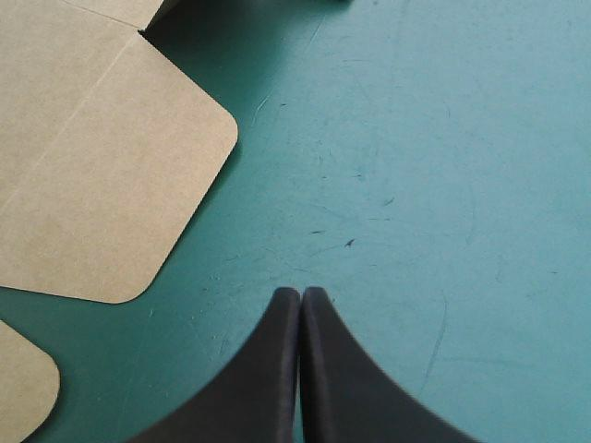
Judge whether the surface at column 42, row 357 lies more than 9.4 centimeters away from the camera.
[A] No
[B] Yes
[B]
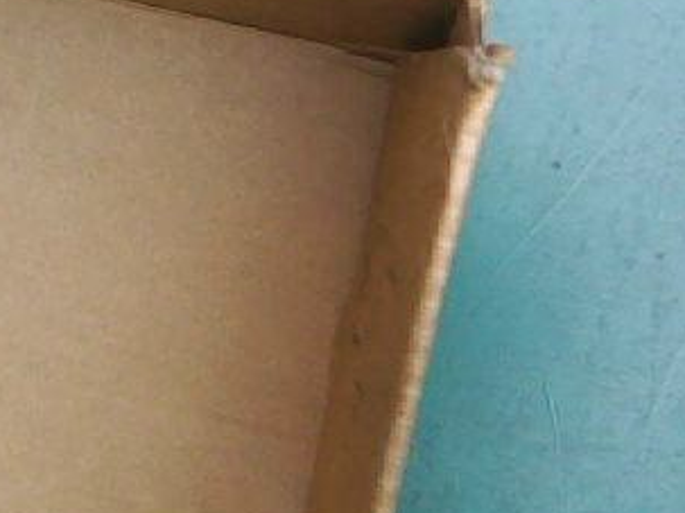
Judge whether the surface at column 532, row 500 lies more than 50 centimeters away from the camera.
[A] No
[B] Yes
[A]
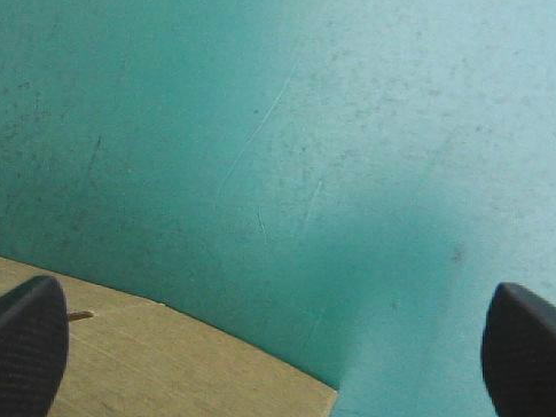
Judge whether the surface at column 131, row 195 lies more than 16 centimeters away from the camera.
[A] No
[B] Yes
[B]
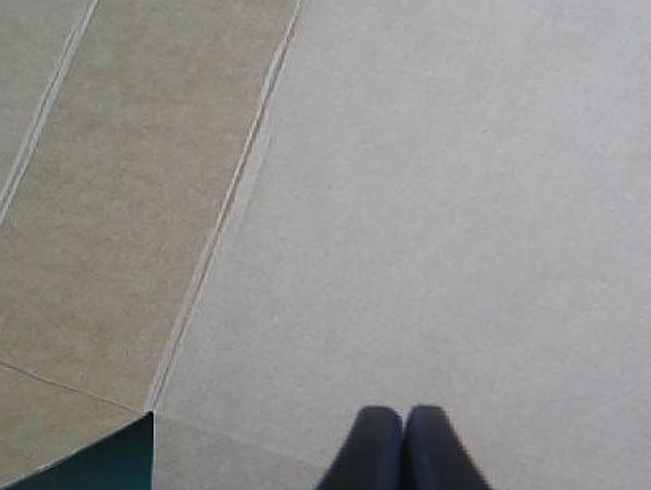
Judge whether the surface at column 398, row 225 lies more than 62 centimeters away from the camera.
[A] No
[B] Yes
[A]
